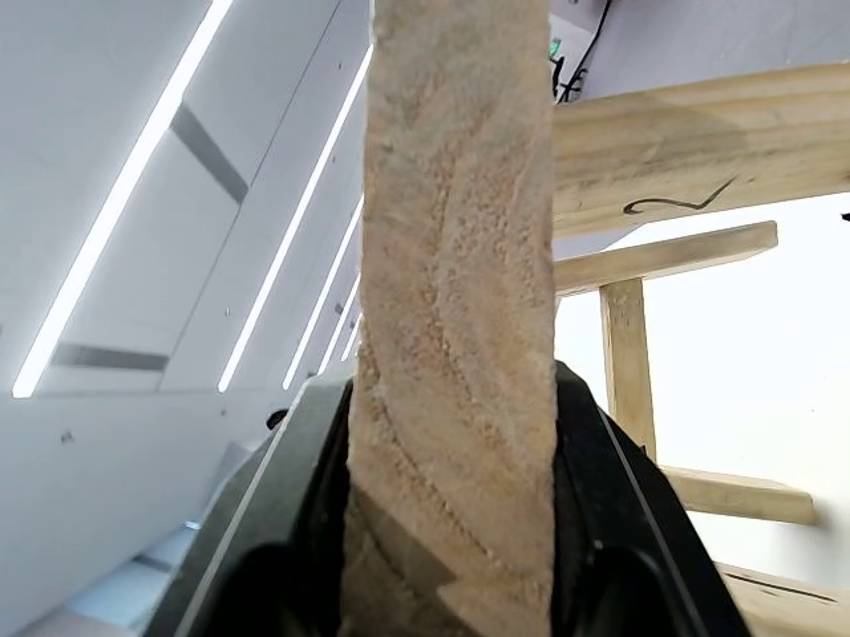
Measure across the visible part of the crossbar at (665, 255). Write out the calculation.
Physical size ~ 1.5 cm
Edge pixels: (663, 240), (669, 273)
Size in pixels = sqrt((669 - 663)**2 + (273 - 240)**2) = 34 px
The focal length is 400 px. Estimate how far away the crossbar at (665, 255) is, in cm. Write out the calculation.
Distance = focal length * physical size / size in pixels = 400 * 1.5 / 34 = 17.6 cm
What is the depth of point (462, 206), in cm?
6.6
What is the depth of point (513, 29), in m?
0.069
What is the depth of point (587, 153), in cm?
10.8
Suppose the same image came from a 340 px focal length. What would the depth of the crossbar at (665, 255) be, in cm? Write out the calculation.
Distance = focal length * physical size / size in pixels = 340 * 1.5 / 34 = 15.0 cm
